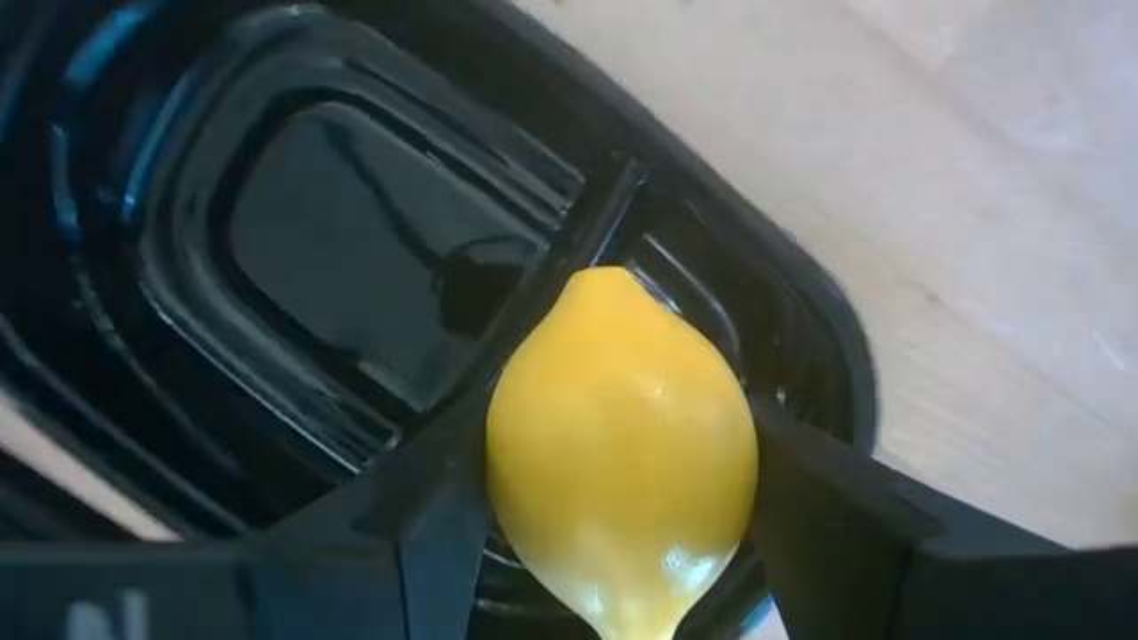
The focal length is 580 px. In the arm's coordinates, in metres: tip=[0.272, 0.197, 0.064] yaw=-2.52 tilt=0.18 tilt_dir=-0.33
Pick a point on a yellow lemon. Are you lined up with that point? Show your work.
Yellow lemon: at (623, 450)
Going straight down, the gripper lands at: (623, 418)
Gap right in the image ≈ 0.000 m
Gap up in the image ≈ 0.005 m (measured in the arm's xy plane; from this camera angle, the point appears below the landing spot)
Image right, in the arm's axes = (cos(yaw), sin(yaw)) = (cos(-2.52), sin(-2.52)) = (-0.813, -0.582)
Image up, in the arm's axes = (-sin(yaw), cos(yaw)) = (0.582, -0.813)
Move = gap right * image right + gap up * image up = 0.000 * (-0.813, -0.582) + 0.005 * (0.582, -0.813) = (0.003, -0.004) m
Target = tip + move = (0.272, 0.197) + (0.003, -0.004) = (0.275, 0.193) m
Distance to move = sqrt(0.003^2 + (-0.004)^2) = 0.005 m
Lined up (within 0.02 m)? 0.005 < 0.02, so yes
